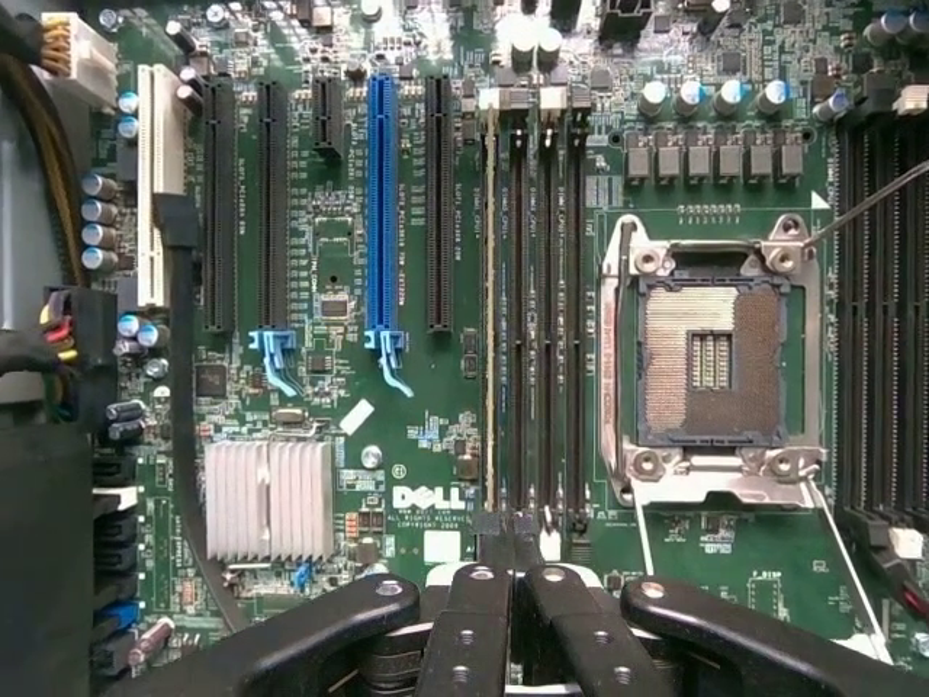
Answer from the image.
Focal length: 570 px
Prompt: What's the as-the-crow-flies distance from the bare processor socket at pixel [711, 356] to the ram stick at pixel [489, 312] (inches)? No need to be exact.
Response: About 3in

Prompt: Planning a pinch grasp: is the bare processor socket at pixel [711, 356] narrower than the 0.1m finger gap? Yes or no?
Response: Yes

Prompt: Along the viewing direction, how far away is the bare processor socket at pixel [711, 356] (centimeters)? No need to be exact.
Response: About 20cm

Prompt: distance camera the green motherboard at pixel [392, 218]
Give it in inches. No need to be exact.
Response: About 8in

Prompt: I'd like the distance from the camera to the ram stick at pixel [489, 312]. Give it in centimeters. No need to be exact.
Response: About 18cm

